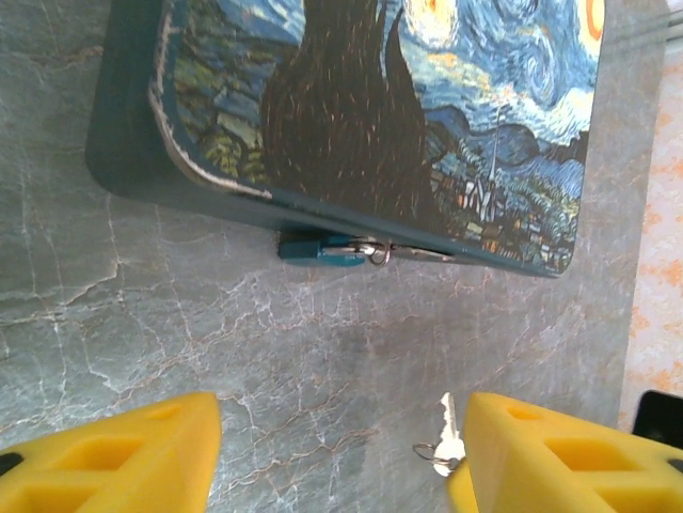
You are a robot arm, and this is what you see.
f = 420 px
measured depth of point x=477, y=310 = 26.9 centimetres
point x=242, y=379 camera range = 16.2 centimetres
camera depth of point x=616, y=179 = 42.9 centimetres
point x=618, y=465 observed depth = 6.5 centimetres
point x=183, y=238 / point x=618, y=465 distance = 13.1 centimetres
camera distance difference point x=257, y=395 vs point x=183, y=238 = 2.3 centimetres
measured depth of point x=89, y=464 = 7.1 centimetres
